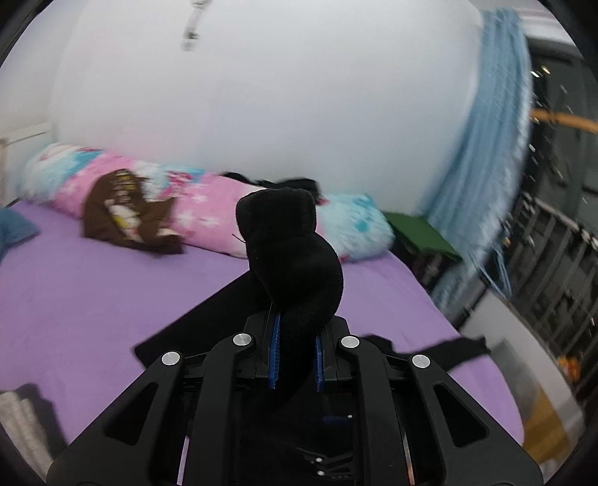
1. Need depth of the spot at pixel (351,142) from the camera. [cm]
113.9 cm
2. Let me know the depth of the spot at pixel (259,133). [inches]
41.0 in
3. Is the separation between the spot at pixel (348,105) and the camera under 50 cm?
nope
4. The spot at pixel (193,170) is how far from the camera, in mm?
944 mm
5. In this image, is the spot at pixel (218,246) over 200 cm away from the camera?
nope
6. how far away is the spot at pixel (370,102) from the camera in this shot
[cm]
102.7 cm
